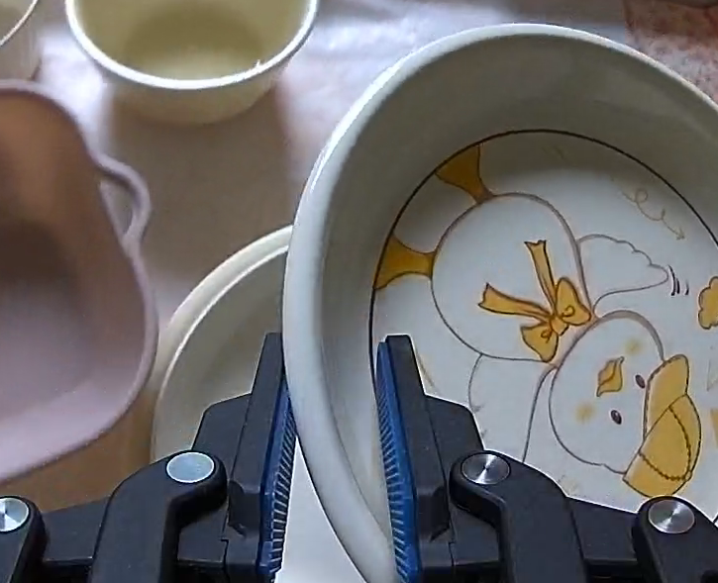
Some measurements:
What's the camera depth reading for the spot at pixel (139,347)?
0.19 meters
Find the distance between the spot at pixel (129,10) and the camera.
0.26 meters
How far is the spot at pixel (375,218) to the spot at pixel (576,421)?
0.08 meters
Depth to the spot at pixel (576,421), please.
0.15 meters
What's the camera depth reading for the spot at pixel (693,210)?
0.18 meters
